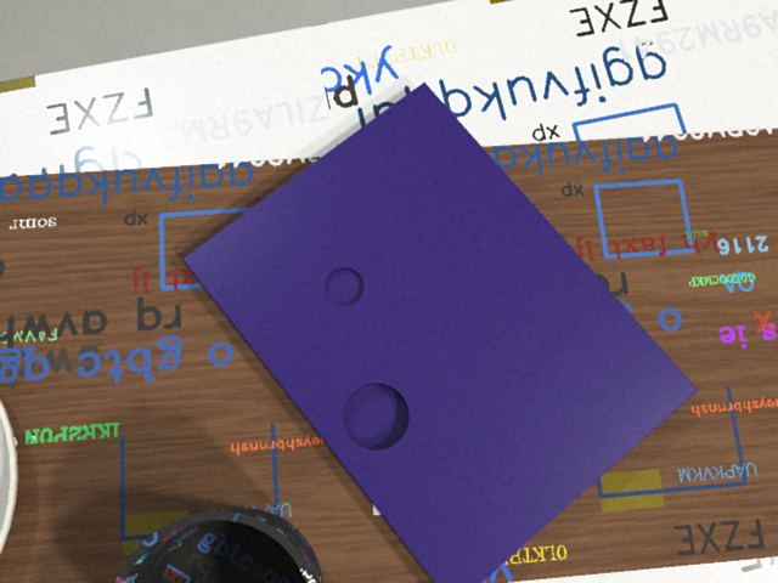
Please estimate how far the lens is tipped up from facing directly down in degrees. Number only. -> 13
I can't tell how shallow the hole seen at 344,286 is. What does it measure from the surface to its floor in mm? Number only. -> 3
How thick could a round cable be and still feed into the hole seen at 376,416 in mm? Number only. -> 32
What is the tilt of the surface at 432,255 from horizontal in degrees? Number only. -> 0
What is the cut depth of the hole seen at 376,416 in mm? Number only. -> 9
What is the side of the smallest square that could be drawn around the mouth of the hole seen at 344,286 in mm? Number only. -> 19
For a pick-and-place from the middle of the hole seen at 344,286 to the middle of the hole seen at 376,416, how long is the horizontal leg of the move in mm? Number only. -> 65
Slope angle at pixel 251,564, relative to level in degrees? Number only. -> 0
